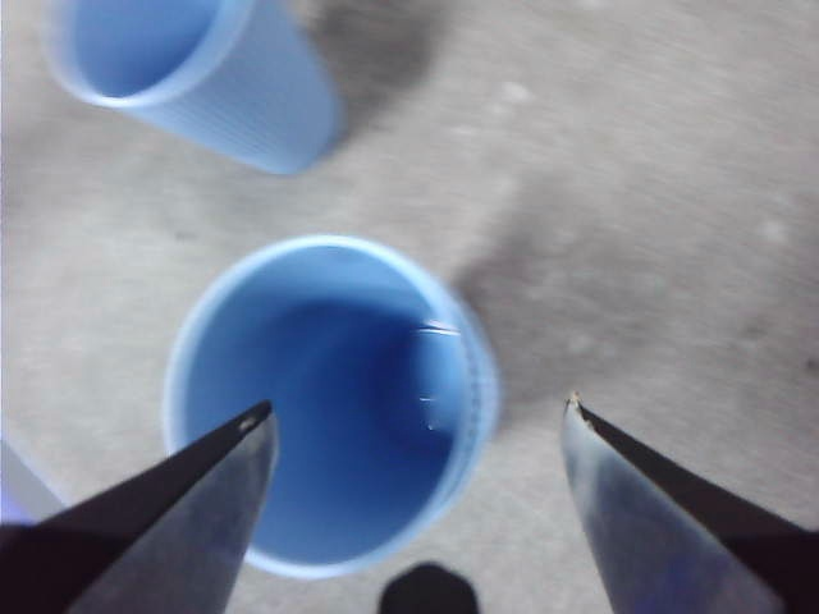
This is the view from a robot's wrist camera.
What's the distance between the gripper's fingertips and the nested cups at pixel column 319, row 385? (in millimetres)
Roughly 81 mm

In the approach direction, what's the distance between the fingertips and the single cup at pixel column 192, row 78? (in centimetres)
Roughly 9.8 cm

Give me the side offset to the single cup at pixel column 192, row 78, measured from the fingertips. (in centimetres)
7.7 cm to the left

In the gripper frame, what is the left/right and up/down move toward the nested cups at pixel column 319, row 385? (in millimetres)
36 mm to the left, then 29 mm down

